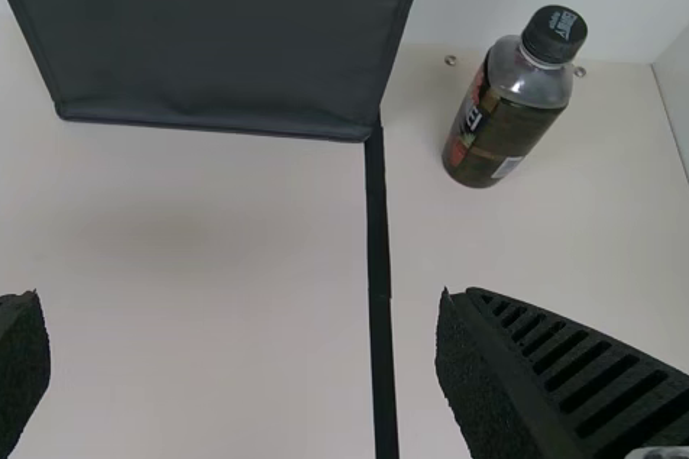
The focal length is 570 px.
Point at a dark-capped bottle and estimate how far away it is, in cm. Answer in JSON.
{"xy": [511, 104], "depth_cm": 43.1}
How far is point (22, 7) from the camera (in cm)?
42.3
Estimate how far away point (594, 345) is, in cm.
8.6
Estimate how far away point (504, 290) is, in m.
0.486
